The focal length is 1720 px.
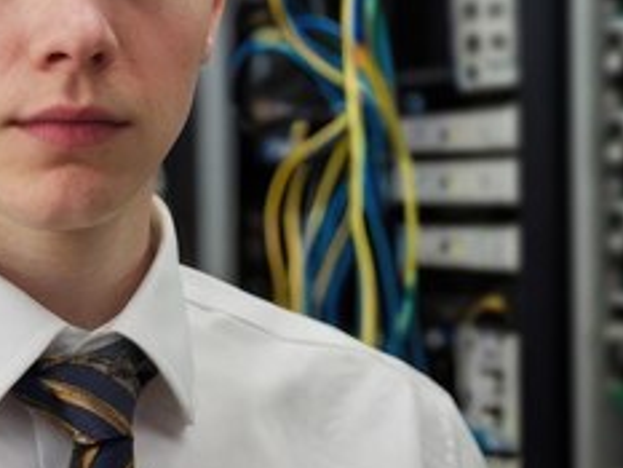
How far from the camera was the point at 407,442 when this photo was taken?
127 cm

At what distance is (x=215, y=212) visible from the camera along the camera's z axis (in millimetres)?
2778

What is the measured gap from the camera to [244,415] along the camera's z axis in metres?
1.22

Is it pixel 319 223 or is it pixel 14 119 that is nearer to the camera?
pixel 14 119

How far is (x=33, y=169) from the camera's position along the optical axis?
3.34 feet

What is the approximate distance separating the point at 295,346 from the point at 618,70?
1307 millimetres

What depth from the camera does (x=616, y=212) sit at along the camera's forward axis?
2529 mm

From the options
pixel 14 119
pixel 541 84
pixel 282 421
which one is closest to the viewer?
pixel 14 119

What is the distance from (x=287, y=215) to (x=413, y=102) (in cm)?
26

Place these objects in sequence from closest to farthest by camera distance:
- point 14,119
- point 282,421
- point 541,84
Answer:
point 14,119
point 282,421
point 541,84

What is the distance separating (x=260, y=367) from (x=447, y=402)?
0.15 meters

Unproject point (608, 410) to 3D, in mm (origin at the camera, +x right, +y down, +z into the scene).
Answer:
(423, 252, 2514)

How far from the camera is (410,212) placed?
2553 mm

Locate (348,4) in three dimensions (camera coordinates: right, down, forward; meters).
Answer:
(0.05, -0.33, 2.50)

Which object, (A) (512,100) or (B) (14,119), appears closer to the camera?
(B) (14,119)

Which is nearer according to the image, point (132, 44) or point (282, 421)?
point (132, 44)

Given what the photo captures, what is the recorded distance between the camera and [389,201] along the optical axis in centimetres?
255

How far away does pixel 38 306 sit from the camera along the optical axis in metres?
1.10

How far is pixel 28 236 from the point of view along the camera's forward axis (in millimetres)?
1102

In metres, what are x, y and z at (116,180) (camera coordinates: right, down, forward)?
(-0.12, -0.03, 1.03)

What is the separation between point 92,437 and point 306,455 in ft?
0.68

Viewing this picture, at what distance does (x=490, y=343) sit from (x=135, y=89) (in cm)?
158

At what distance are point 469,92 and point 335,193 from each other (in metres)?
0.26
